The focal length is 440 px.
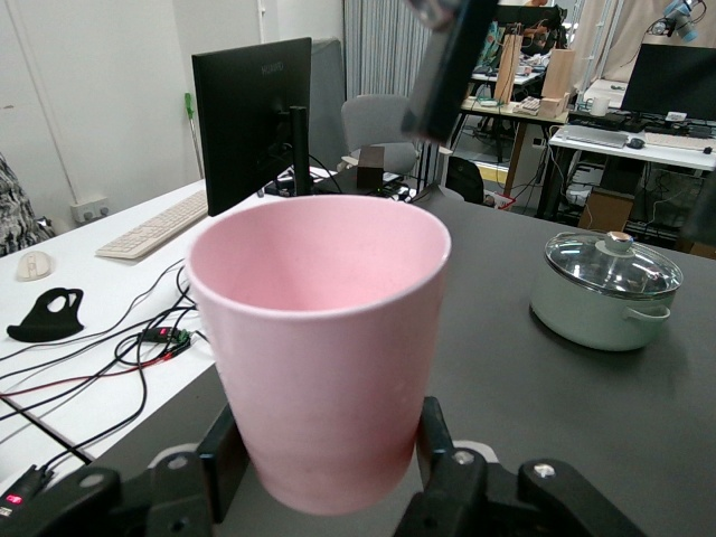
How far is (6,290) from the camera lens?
916 millimetres

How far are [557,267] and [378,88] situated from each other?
6.440ft

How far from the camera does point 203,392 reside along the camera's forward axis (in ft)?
2.29

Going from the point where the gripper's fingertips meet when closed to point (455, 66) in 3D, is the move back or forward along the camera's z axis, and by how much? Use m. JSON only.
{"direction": "forward", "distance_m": 0.058}

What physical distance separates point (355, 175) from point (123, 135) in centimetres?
152.7

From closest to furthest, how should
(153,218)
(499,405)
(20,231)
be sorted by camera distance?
1. (499,405)
2. (153,218)
3. (20,231)

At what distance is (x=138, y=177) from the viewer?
2.36m

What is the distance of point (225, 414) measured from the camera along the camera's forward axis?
0.14 metres

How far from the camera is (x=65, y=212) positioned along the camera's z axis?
207.7 centimetres

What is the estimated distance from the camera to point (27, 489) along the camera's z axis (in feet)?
1.80

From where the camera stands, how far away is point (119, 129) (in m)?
2.21

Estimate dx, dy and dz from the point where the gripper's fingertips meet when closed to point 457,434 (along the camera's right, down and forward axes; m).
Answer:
(0.153, 0.178, 0.480)

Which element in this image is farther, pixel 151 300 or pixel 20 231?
pixel 20 231

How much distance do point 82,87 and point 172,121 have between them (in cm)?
50.7

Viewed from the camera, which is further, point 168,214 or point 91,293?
point 168,214

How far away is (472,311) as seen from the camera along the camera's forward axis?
89.8 cm

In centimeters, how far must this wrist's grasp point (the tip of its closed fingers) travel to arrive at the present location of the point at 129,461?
56.0

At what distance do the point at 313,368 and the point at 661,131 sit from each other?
268.5 centimetres

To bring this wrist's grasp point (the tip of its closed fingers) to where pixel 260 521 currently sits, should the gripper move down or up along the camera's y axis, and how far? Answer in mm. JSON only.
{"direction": "down", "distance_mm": 243}

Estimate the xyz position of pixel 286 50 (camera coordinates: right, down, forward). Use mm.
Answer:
(-180, -537, 1041)

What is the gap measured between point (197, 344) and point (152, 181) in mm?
1978

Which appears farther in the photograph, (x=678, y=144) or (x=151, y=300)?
(x=678, y=144)

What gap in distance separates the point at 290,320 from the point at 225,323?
17 mm

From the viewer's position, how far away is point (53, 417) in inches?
25.60

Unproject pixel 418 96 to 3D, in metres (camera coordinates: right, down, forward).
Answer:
(0.033, -0.100, 0.246)

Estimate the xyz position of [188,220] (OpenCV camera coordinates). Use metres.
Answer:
(-0.480, -0.145, 1.199)

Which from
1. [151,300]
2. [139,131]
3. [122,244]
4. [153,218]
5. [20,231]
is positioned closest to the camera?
[151,300]
